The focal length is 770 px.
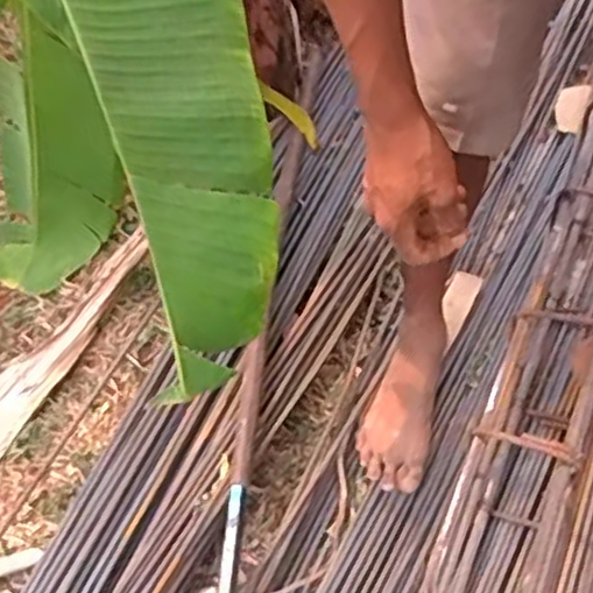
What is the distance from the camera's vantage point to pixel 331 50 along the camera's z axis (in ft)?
4.131

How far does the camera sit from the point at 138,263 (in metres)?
1.105

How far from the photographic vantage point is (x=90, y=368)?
1092 millimetres

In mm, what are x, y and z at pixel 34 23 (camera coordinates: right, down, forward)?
(-307, -311, 1000)

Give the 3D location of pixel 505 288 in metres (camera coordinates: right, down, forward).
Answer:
(0.293, -0.007, 1.089)

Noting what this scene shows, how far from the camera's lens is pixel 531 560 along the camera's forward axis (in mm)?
871

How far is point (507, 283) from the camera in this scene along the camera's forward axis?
1093 millimetres

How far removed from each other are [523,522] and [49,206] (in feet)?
2.532

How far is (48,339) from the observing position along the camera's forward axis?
3.642 ft

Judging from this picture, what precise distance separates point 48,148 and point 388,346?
0.524 metres

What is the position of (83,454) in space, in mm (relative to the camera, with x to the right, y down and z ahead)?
(-282, 214, 1018)

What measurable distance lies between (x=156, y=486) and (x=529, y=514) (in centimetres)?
45.2

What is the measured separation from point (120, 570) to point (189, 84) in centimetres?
52.3

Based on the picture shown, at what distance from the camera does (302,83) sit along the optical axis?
1.194 metres

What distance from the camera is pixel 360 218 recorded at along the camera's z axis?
111.1 cm

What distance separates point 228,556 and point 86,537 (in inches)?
6.76

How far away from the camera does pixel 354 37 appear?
52.8 centimetres

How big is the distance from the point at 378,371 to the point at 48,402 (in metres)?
0.458
